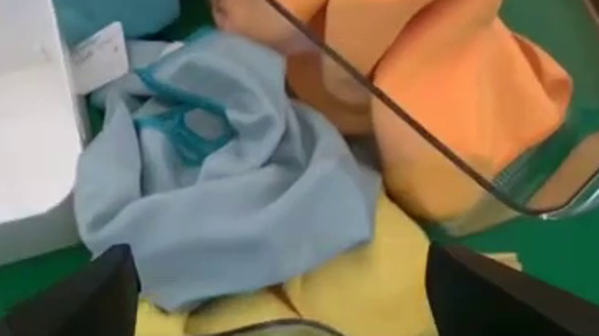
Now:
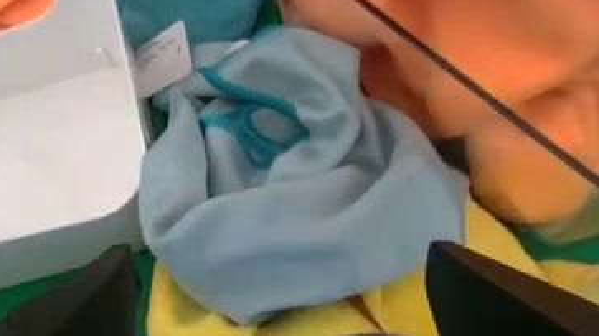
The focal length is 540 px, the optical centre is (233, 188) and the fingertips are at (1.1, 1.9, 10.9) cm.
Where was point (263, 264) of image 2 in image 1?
[194, 257]
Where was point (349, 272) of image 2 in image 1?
[272, 263]
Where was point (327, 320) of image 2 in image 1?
[250, 307]
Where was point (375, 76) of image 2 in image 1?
[297, 78]
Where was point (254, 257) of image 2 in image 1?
[186, 250]
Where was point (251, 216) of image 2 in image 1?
[183, 212]
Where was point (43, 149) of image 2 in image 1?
out of view
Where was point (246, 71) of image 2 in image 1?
[180, 73]
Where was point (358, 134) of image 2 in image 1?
[283, 136]
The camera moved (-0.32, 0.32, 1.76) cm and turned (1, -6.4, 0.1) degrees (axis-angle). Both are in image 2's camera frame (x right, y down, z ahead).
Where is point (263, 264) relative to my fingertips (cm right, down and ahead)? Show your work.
Match in image 1: (194, 257)
Lens distortion: small
Without the rotation = (194, 257) rotated by (-1, 6.4, -0.1) degrees = (255, 266)
Shift in x = 255 - 263 = -8 px, too small to triangulate
Estimated depth ~ 19.8 cm
Right of the camera = (x - centre x) * depth / focal length = (263 - 233) * 19.8 / 540 = 1.1 cm
Down from the camera = (y - centre y) * depth / focal length = (264 - 188) * 19.8 / 540 = 2.8 cm
Offset = (right, down, depth) - fingertips = (1.1, 2.8, 19.8) - (1.1, 1.9, 10.9) = (0.0, 0.9, 8.9) cm
Between the fingers? no
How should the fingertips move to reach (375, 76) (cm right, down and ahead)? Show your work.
Match in image 1: (297, 78)
Lens distortion: small, but the parallax is too slight for a reliable depth
Estimated depth ~ 29.8 cm
Right of the camera = (x - centre x) * depth / focal length = (375 - 233) * 29.8 / 540 = 7.8 cm
Down from the camera = (y - centre y) * depth / focal length = (76 - 188) * 29.8 / 540 = -6.2 cm
Offset = (right, down, depth) - fingertips = (7.8, -6.2, 29.8) - (1.1, 1.9, 10.9) = (6.7, -8.1, 18.9) cm
Between the fingers? no
